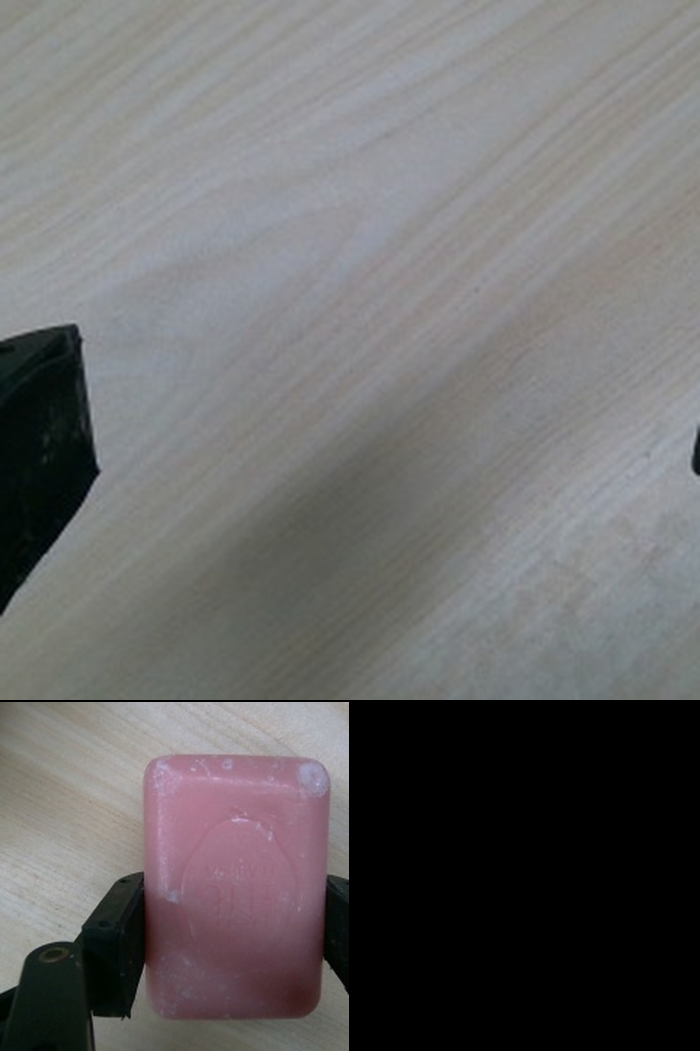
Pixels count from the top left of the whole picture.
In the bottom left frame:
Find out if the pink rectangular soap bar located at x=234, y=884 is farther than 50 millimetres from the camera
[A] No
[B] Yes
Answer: [B]
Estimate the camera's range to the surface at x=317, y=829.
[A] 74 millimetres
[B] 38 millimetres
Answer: [A]
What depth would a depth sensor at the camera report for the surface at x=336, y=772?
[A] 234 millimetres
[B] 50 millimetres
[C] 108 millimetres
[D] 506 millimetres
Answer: [C]
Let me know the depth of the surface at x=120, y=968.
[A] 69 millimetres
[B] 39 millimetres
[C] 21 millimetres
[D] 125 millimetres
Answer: [A]
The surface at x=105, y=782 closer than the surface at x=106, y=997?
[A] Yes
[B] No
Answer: [B]
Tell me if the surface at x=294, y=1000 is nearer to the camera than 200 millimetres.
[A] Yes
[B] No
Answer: [A]
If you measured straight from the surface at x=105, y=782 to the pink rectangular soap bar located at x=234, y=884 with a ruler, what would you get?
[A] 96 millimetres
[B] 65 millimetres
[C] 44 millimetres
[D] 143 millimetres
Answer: [B]
